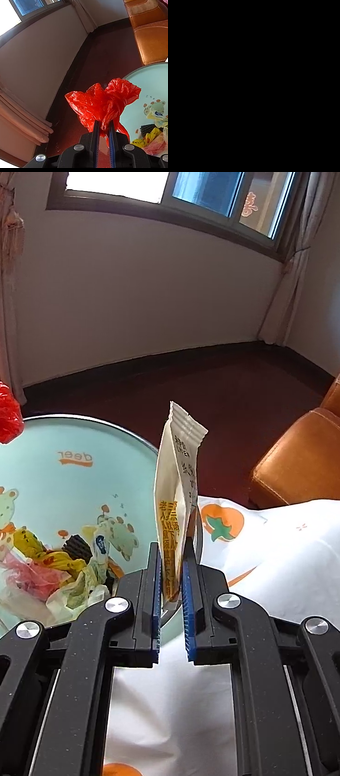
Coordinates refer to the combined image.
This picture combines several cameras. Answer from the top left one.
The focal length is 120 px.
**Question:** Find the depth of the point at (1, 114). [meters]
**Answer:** 0.670 m.

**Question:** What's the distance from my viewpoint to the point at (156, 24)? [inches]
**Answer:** 33.2 in.

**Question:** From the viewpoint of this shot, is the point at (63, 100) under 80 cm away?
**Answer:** No.

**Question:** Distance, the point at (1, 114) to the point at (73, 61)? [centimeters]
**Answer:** 126.2 cm.

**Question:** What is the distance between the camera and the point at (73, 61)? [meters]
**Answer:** 1.755 m.

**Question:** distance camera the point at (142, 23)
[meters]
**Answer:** 0.964 m.

